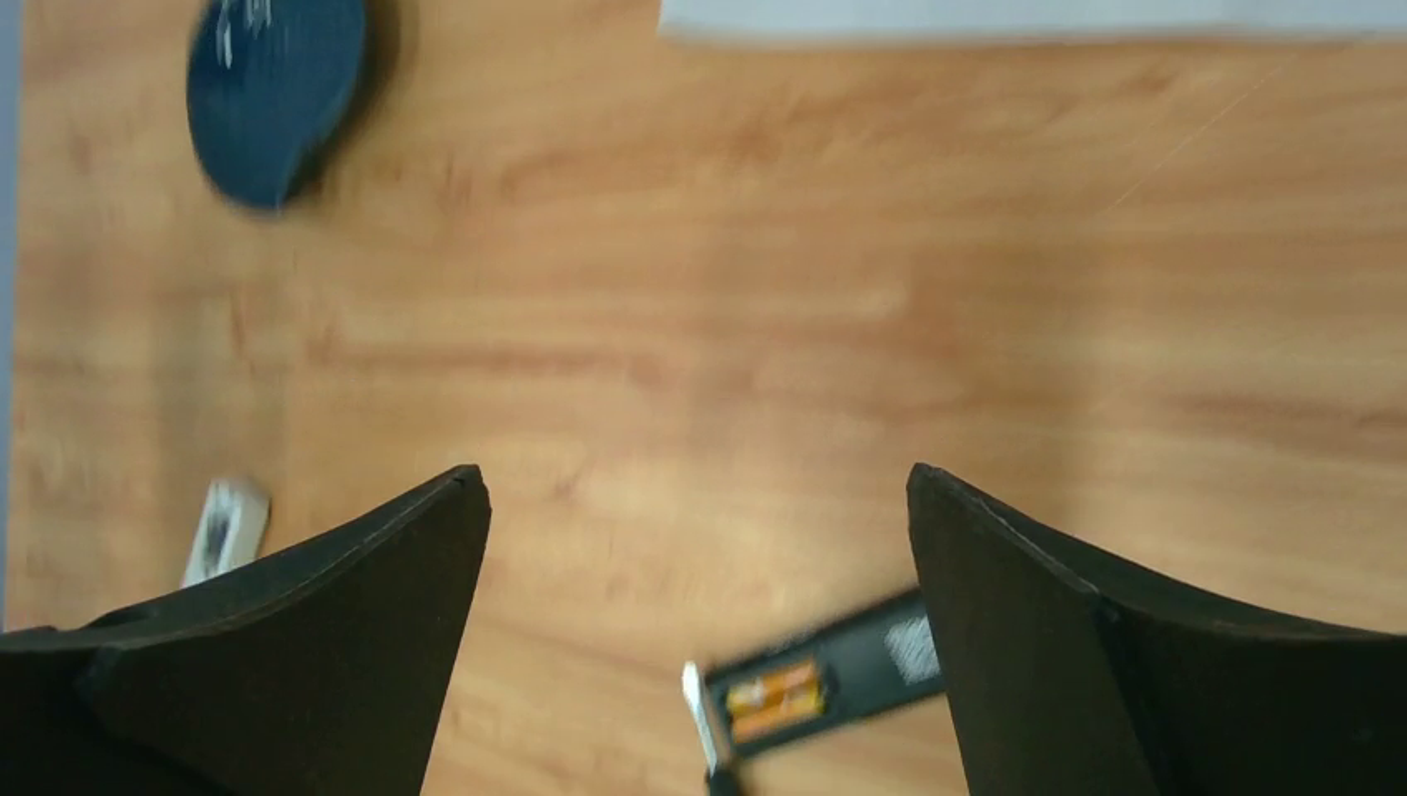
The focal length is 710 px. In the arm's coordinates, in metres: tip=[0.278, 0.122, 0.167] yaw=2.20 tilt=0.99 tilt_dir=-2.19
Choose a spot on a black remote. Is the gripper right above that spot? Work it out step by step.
Black remote: pixel (832, 672)
Going straight down, the gripper lands at: (853, 450)
Error right in the image: about -0.007 m
Error up in the image: about -0.086 m
Image right, in the arm's axes = (cos(yaw), sin(yaw)) = (cos(2.20), sin(2.20)) = (-0.589, 0.808)
Image up, in the arm's axes = (-sin(yaw), cos(yaw)) = (-0.808, -0.589)
Move = error right * image right + error up * image up = -0.007 * (-0.589, 0.808) + (-0.086) * (-0.808, -0.589) = (0.074, 0.045) m
New position = tip + move = (0.278, 0.122) + (0.074, 0.045) = (0.352, 0.167) m
Distance to move = sqrt(0.074^2 + 0.045^2) = 0.087 m
Lined up (within 0.02 m)? 0.087 >= 0.02, so no
